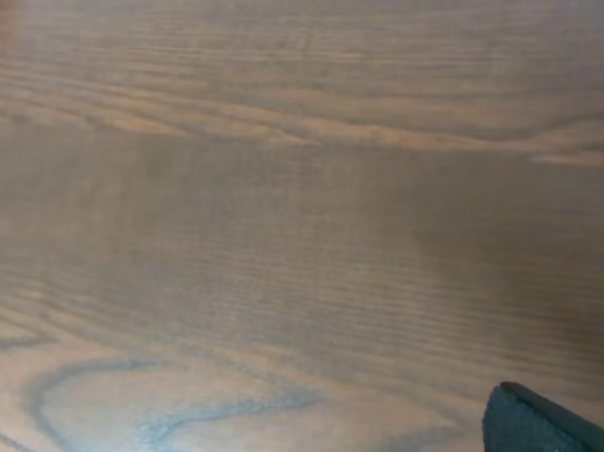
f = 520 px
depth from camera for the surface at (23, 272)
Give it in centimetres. It's about 38.3 centimetres away.
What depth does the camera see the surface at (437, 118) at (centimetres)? Roughly 39.5 centimetres.
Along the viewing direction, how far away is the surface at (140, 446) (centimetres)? Somewhere near 32.2 centimetres.
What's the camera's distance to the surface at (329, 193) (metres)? It's roughly 0.380 metres from the lens.
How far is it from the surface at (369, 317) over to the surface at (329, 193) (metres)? About 0.093 metres.
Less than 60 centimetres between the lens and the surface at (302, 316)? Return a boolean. true
